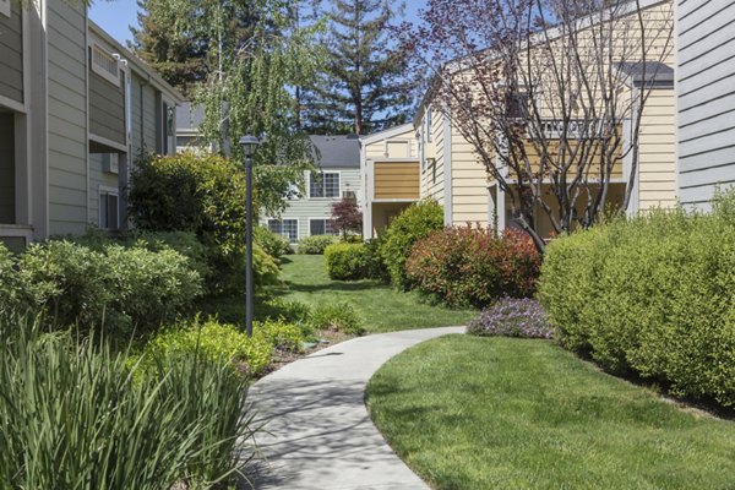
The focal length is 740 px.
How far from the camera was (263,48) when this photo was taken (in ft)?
70.5

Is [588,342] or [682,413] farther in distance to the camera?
[588,342]

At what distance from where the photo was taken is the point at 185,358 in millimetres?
4473

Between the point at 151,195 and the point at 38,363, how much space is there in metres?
10.2

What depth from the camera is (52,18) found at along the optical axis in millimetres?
9898

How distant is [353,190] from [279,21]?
2285 centimetres

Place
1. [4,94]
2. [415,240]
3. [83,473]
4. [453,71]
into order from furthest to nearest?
[415,240] > [453,71] > [4,94] > [83,473]

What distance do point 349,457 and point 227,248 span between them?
8.86m

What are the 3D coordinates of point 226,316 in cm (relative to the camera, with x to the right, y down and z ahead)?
(-254, 128, 1332)

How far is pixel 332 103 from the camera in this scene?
169 feet

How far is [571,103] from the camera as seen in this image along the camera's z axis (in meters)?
11.2

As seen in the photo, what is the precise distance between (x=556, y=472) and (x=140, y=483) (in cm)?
286

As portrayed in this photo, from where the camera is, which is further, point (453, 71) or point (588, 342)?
point (453, 71)

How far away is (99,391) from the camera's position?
3.56 meters

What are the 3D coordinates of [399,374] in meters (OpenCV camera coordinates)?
(0.37, 1.48, 8.48)

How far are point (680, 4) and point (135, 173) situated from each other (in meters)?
9.65

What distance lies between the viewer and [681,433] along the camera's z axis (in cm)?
598

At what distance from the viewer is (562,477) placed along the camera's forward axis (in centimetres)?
483

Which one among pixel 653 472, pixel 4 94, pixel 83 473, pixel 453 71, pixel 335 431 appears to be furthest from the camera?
pixel 453 71

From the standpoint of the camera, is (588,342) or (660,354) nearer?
(660,354)

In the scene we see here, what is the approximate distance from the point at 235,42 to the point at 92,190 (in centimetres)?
905

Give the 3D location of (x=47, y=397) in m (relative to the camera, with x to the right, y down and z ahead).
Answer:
(-1.41, 0.67, 3.27)

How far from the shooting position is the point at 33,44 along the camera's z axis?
376 inches
